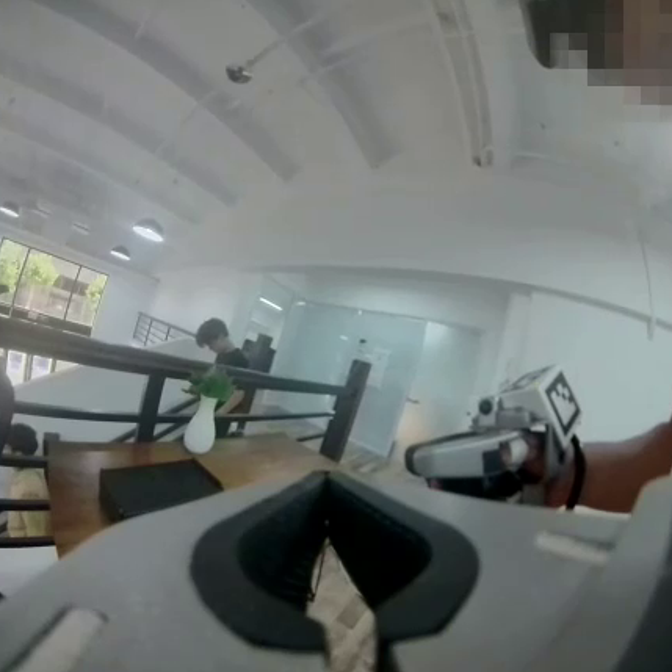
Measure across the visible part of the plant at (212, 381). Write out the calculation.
Real size ~ 14.8 cm
Edge pixels: (191, 377), (234, 387)
Size in the image = sqrt((234 - 191)**2 + (387 - 377)**2) = 44 px
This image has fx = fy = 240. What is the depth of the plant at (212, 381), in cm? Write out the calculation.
Distance from the camera = focal length * real size / size in the image = 240 * 14.8 / 44 = 80.7 cm
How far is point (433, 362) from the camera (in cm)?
373.8
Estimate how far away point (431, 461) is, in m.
0.17
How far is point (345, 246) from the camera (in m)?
2.42
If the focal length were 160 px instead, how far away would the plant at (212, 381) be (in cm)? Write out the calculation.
Distance from the camera = focal length * real size / size in the image = 160 * 14.8 / 44 = 53.8 cm
